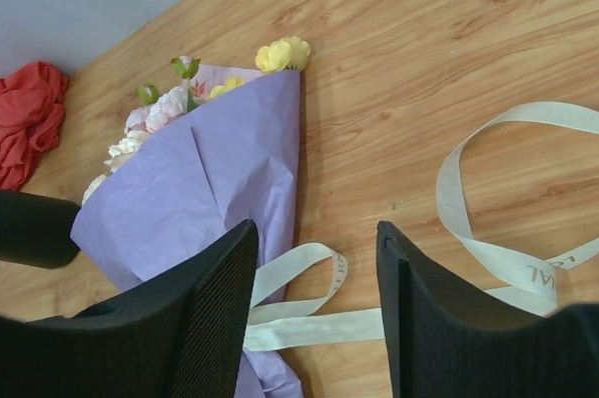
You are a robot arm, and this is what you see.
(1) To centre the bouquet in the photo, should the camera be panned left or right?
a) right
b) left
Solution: b
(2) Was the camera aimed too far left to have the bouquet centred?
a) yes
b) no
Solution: b
